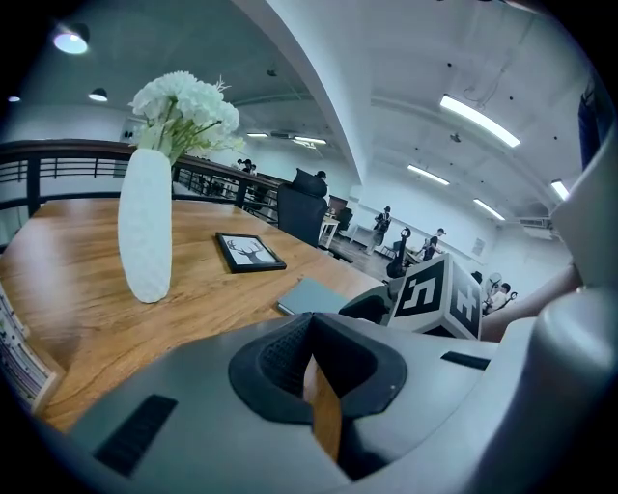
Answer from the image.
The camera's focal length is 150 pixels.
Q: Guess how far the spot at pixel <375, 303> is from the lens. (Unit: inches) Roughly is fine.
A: 8
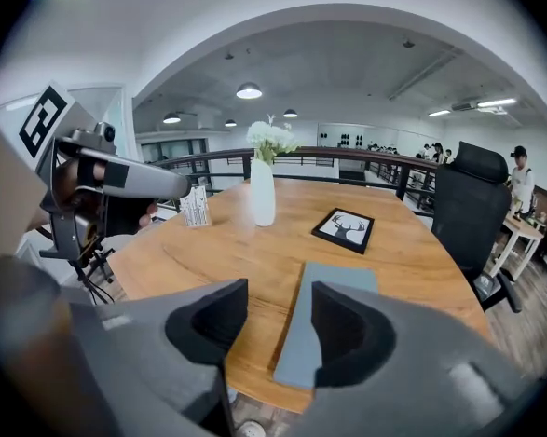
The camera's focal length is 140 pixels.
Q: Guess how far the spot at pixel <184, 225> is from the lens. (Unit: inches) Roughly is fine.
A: 18
